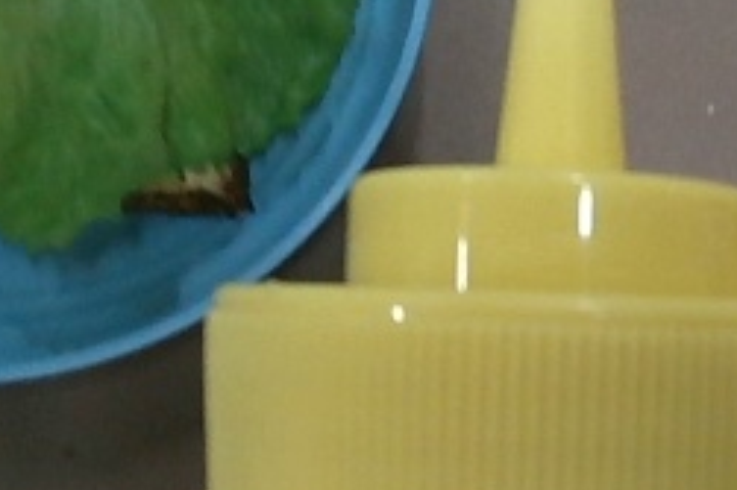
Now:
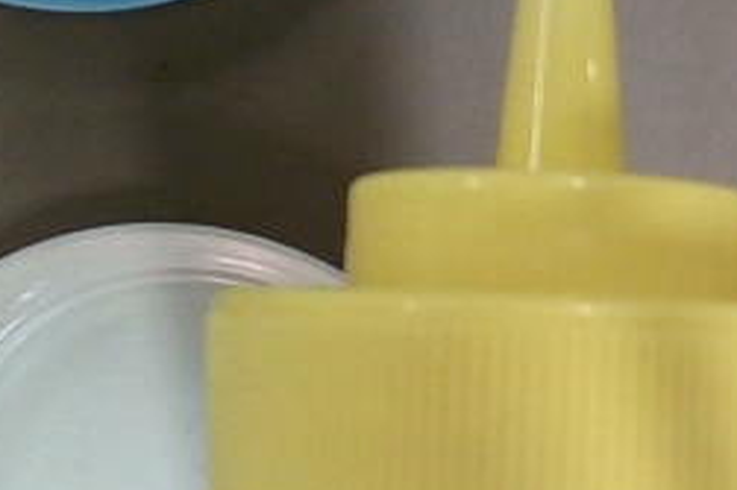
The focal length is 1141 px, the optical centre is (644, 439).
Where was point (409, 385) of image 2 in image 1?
moved
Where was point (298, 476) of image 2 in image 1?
moved
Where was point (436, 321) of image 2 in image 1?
moved
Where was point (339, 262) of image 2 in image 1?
out of view
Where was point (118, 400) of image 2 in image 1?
out of view
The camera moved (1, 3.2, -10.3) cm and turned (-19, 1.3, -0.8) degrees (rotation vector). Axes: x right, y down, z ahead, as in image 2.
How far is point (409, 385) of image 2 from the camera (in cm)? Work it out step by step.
Match in image 1: it moved, so can't triangulate
Depth by eye ~ 7.8 cm
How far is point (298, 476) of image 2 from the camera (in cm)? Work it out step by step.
Match in image 1: it moved, so can't triangulate
Depth by eye ~ 8.3 cm
